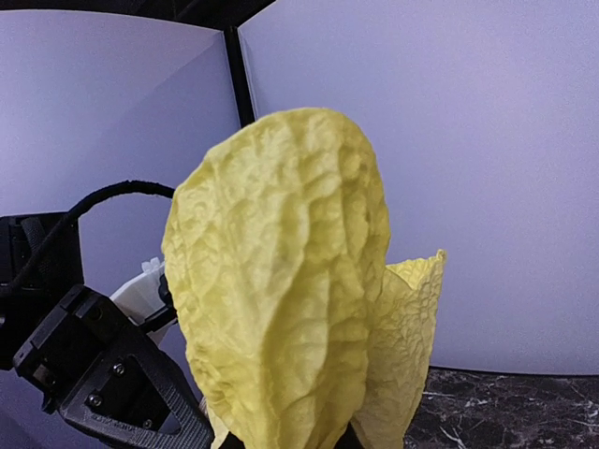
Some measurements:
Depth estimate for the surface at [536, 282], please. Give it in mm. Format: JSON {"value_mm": 469}
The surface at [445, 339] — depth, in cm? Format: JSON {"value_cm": 61.4}
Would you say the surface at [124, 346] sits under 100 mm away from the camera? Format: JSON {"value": false}
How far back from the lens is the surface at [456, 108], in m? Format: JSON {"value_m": 0.512}
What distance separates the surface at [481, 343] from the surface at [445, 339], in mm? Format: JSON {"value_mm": 84}
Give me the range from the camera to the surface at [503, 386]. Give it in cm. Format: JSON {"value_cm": 46.7}
